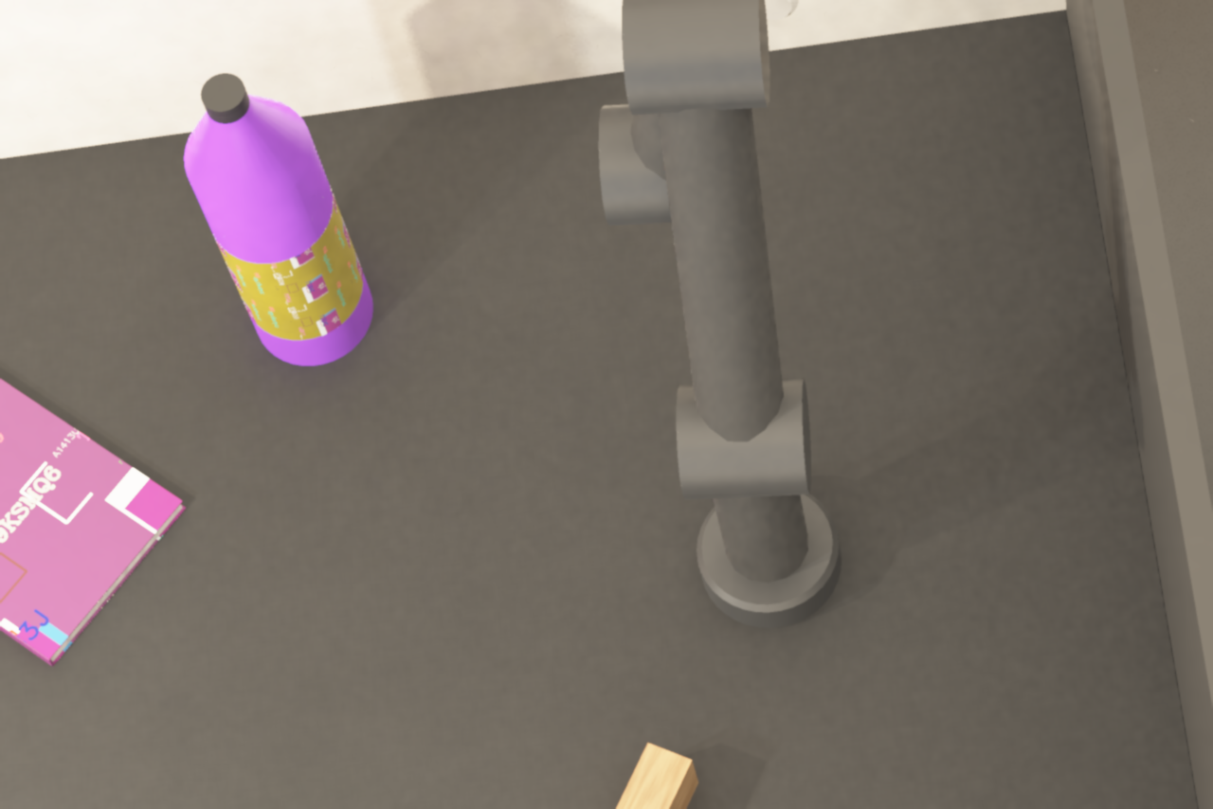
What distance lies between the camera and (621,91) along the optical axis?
2.844m

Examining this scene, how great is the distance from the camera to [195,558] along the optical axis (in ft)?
8.902

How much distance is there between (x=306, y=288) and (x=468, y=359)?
147 mm

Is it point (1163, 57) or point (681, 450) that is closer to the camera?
point (681, 450)

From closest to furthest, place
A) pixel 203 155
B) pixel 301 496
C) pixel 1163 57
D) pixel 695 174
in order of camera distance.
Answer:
1. pixel 695 174
2. pixel 203 155
3. pixel 301 496
4. pixel 1163 57

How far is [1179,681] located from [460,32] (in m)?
0.712

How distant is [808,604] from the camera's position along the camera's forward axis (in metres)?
2.613

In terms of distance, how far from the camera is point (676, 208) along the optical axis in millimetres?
2331

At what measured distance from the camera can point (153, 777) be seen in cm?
264.1

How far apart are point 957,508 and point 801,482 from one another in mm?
238

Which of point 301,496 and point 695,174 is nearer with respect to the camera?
point 695,174

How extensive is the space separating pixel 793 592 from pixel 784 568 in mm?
20

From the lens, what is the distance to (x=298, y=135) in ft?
8.444

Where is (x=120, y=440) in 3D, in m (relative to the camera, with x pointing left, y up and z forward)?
(0.354, -0.026, 2.765)

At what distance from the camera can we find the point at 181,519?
272.9cm

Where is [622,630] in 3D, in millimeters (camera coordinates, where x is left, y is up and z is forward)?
(-11, -157, 2646)

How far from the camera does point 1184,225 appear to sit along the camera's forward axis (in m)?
3.470
